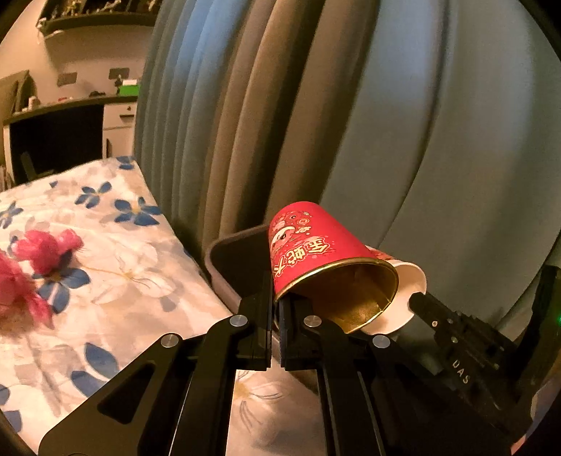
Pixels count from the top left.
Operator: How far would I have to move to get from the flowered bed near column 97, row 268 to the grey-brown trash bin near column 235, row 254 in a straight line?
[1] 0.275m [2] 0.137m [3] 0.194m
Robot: [3] 0.194m
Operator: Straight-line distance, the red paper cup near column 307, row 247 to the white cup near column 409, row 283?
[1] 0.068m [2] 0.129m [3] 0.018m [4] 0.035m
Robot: [2] 0.129m
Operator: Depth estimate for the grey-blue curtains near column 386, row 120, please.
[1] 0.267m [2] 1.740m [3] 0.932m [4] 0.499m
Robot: [1] 0.267m
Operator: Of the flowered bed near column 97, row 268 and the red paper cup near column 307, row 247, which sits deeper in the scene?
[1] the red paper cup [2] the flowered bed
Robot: [2] the flowered bed
